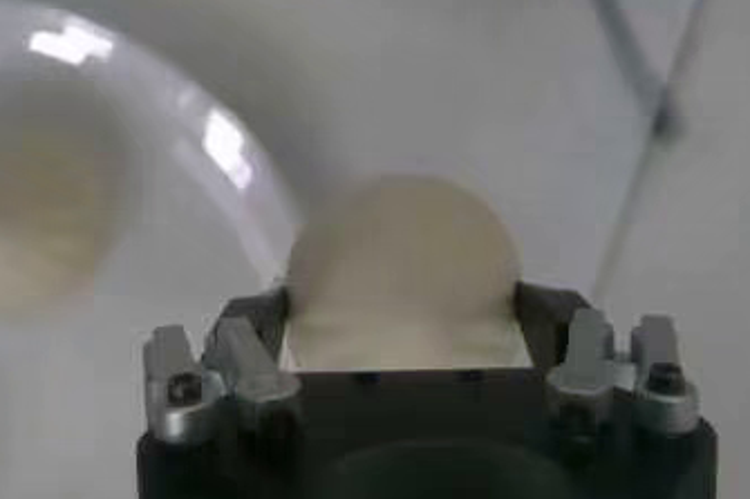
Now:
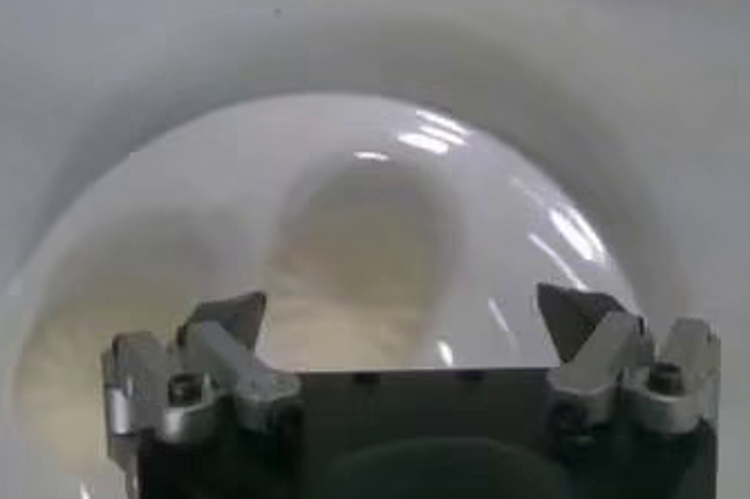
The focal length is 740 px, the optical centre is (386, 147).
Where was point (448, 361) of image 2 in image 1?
[116, 299]
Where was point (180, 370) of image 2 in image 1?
on the gripper
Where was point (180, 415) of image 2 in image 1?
on the gripper
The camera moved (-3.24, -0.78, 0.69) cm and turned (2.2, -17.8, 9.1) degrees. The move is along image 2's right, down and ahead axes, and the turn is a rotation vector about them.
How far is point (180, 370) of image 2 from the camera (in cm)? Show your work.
Same point in image 1: it moves with the camera, so can't triangulate
Depth ≈ 16.0 cm
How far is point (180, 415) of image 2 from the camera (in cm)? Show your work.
Same point in image 1: it moves with the camera, so can't triangulate
Depth ≈ 14.1 cm
